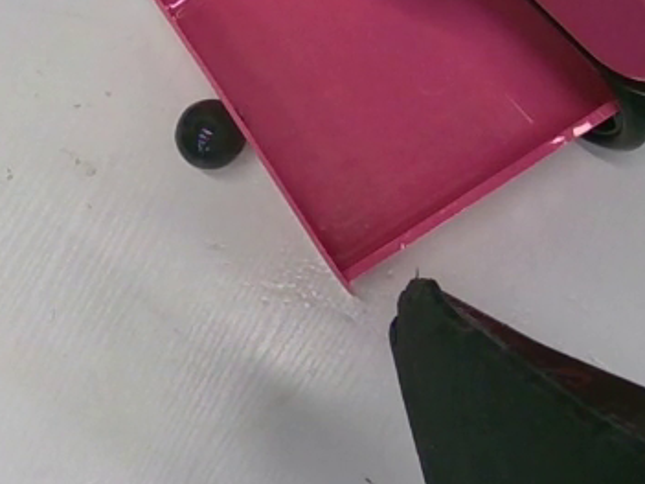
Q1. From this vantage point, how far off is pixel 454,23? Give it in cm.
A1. Approximately 35.5 cm

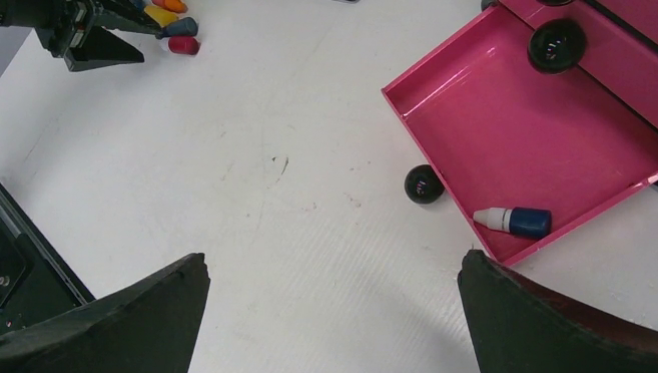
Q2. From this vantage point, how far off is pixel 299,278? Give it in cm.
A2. Approximately 37.6 cm

